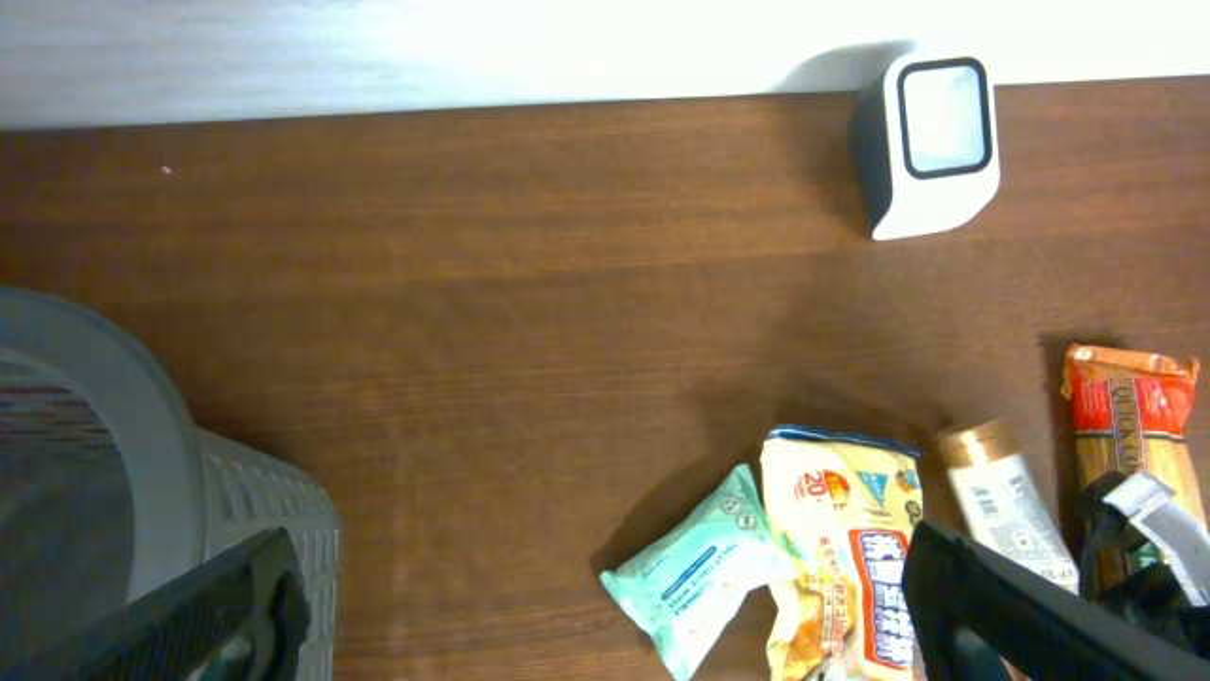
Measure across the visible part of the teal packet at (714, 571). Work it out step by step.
True size ≈ 10.8 cm
Opposite edges: (643, 627), (768, 529)
Size in pixels = √((768 - 643)² + (627 - 529)²) = 159 px
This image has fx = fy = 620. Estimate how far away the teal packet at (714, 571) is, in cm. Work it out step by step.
Depth = focal length × true size / size in pixels = 620 × 10.8 / 159 = 42.1 cm
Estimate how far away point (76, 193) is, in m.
0.47
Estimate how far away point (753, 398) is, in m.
0.48
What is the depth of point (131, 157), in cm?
48.0
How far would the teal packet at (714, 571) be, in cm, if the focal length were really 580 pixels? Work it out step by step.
Depth = focal length × true size / size in pixels = 580 × 10.8 / 159 = 39.4 cm
